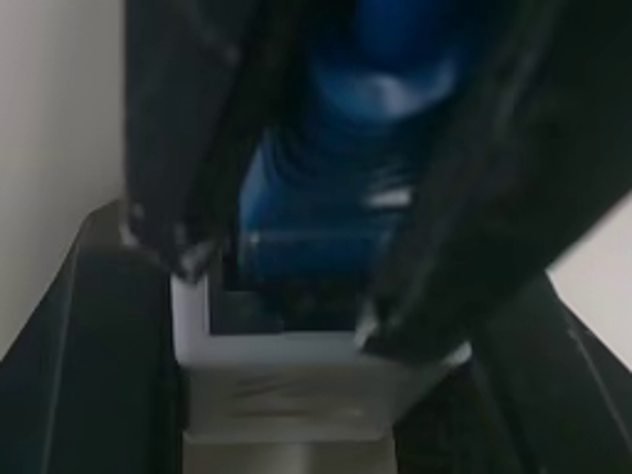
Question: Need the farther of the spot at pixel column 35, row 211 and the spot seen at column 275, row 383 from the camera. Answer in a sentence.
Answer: The spot at pixel column 35, row 211 is farther.

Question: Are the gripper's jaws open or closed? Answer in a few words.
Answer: Partly open

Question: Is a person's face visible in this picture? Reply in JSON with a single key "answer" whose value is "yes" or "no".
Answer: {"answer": "no"}

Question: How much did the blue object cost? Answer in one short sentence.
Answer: The photo doesn't show what the blue object cost, so I can't tell.

